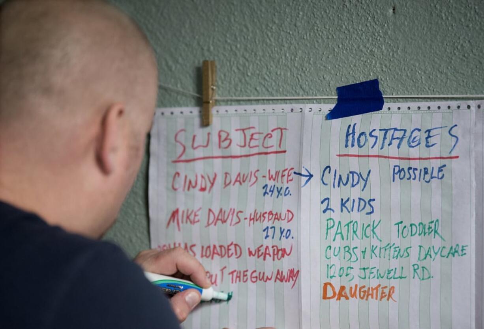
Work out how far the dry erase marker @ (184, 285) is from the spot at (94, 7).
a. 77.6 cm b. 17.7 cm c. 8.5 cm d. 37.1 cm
d. 37.1 cm

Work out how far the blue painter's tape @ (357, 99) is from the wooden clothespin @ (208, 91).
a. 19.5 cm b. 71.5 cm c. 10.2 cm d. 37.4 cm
a. 19.5 cm

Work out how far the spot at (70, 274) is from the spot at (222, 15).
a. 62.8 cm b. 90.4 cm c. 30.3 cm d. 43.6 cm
d. 43.6 cm

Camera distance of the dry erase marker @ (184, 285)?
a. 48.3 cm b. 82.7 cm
b. 82.7 cm

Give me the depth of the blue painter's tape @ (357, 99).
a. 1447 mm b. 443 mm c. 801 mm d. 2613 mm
c. 801 mm

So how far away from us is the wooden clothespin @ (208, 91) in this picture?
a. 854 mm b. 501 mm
a. 854 mm

